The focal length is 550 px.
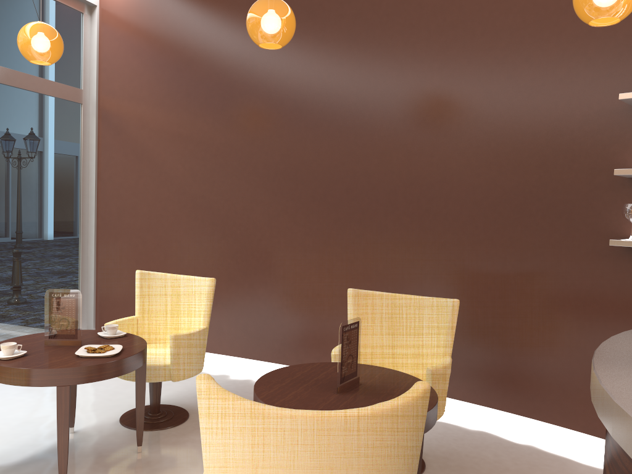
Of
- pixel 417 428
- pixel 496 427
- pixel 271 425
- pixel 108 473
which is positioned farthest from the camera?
pixel 496 427

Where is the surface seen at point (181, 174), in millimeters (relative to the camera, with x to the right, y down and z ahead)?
(-1311, -603, 5320)

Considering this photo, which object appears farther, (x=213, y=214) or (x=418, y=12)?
(x=213, y=214)

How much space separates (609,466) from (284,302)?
3.56 meters

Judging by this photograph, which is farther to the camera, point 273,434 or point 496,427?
point 496,427

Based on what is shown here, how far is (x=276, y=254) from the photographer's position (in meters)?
4.96

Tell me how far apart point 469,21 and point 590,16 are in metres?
1.52

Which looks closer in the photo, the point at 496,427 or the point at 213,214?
the point at 496,427

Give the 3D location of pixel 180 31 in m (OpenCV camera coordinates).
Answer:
(-1.30, -1.97, 5.26)

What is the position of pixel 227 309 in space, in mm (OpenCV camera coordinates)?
(-840, 687, 5189)

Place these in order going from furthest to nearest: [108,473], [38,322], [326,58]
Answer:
1. [38,322]
2. [326,58]
3. [108,473]

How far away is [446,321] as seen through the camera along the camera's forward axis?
132 inches

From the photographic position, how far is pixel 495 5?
396cm

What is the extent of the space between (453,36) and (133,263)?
12.1ft

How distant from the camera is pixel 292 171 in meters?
4.87

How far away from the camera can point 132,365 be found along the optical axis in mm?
3072

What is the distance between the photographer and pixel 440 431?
3.85 meters

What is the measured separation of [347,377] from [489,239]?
1.92m

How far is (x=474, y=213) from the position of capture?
4093 mm

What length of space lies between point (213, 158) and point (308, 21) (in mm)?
1509

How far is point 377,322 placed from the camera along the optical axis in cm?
364

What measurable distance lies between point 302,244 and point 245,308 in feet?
2.77

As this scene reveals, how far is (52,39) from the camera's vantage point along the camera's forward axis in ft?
12.5
